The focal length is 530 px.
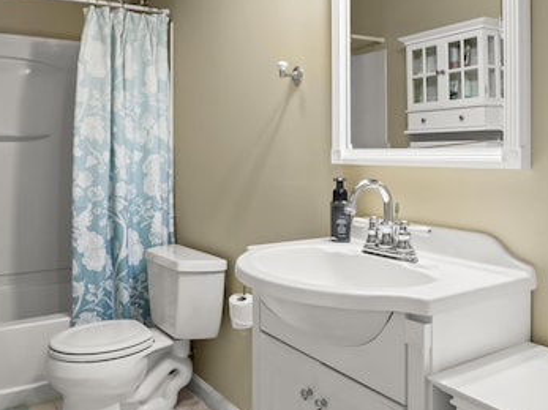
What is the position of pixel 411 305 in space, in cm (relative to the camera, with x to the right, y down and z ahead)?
(27, 19, 105)

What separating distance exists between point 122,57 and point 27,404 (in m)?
1.77

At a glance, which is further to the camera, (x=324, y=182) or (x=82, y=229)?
(x=82, y=229)

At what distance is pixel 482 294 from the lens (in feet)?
3.80

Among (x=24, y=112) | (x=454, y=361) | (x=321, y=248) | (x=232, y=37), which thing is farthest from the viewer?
(x=24, y=112)

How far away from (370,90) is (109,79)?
151 centimetres

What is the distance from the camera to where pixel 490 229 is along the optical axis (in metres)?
1.38

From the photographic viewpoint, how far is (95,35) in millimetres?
2587

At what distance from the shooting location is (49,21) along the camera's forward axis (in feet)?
10.9

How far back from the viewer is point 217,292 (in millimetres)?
2438

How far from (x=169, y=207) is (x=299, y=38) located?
1.24m

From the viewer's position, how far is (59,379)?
6.99 feet

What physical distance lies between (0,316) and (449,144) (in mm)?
2755

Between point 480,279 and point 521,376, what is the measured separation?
8.5 inches

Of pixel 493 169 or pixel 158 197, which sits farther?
pixel 158 197

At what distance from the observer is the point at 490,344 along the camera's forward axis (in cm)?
121

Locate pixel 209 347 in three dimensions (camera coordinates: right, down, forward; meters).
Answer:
(-0.32, 0.70, 2.66)

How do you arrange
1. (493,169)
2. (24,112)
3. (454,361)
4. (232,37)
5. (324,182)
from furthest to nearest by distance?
(24,112)
(232,37)
(324,182)
(493,169)
(454,361)

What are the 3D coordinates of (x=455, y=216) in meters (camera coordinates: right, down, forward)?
(0.50, 0.03, 1.47)

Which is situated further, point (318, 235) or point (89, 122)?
point (89, 122)

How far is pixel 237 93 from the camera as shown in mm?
2347

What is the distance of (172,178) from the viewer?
2.87m

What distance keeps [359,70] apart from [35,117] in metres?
2.24
